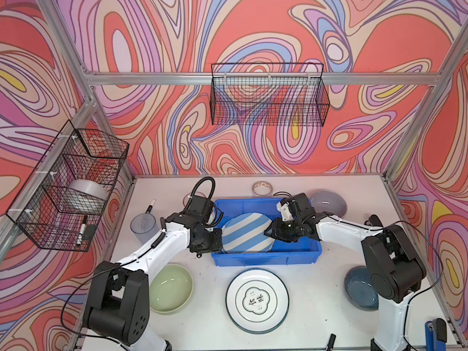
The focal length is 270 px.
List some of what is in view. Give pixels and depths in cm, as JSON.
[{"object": "white tape roll", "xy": [81, 194], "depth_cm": 70.6}]
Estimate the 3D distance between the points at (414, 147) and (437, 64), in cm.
31.1
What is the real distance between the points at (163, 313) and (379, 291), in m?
0.591
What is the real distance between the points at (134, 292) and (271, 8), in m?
0.850
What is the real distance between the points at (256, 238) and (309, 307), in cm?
28.9
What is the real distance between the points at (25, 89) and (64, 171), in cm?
22.2
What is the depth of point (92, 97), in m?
0.948
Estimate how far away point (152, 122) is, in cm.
107.1
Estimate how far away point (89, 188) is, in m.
0.752
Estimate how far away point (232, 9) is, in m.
0.807
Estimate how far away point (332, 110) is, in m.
1.048
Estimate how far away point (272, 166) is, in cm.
126.5
